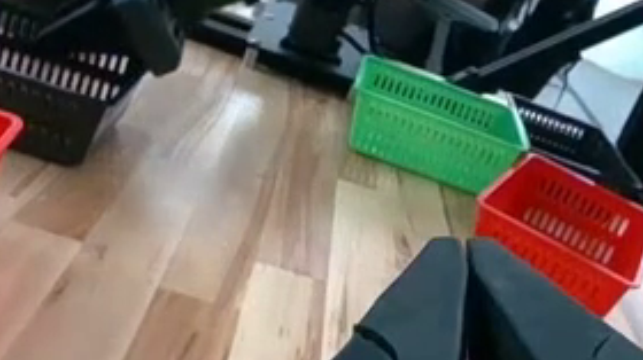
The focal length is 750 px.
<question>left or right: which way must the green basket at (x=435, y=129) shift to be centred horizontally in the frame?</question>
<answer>left</answer>
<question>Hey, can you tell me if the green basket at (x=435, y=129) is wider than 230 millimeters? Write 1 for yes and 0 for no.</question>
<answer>0</answer>
